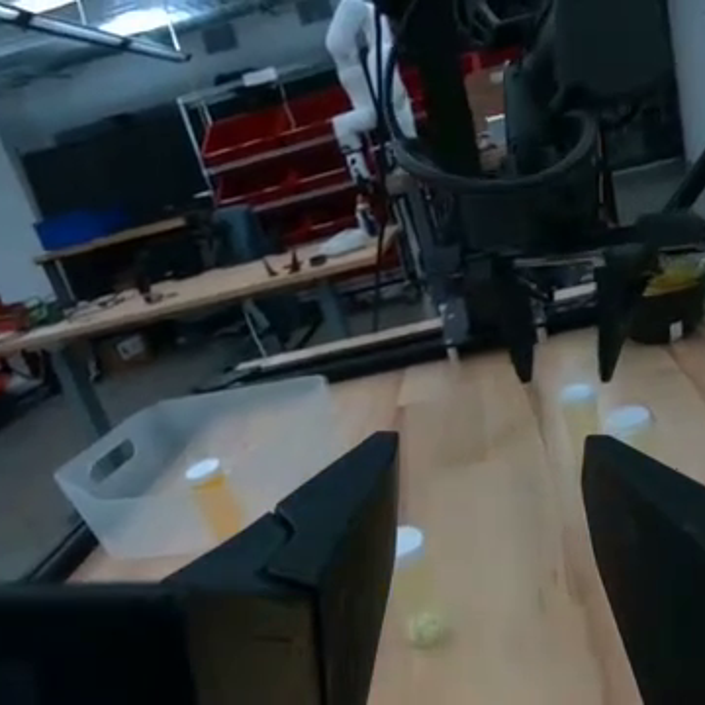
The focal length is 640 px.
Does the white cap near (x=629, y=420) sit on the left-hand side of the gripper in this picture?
nope

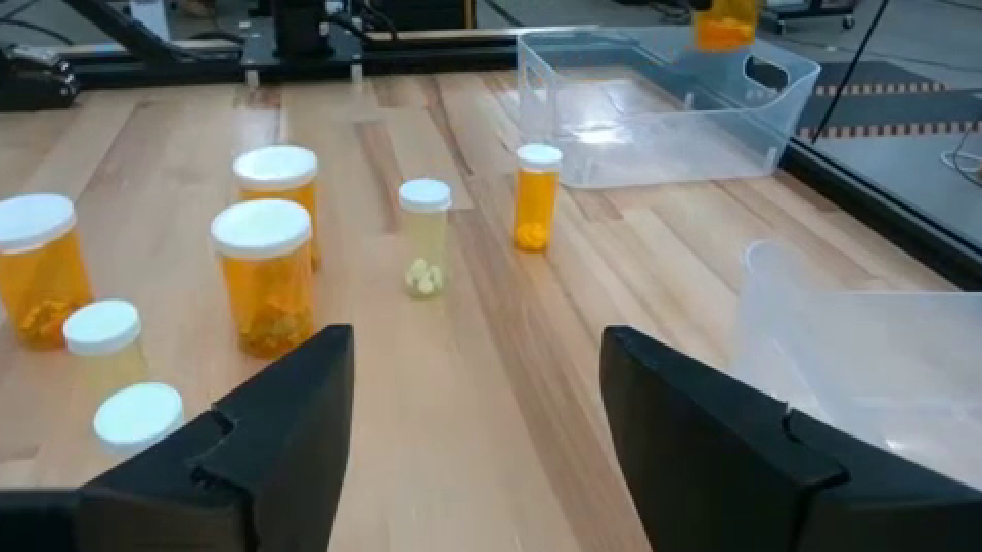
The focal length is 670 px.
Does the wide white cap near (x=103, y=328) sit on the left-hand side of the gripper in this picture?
yep

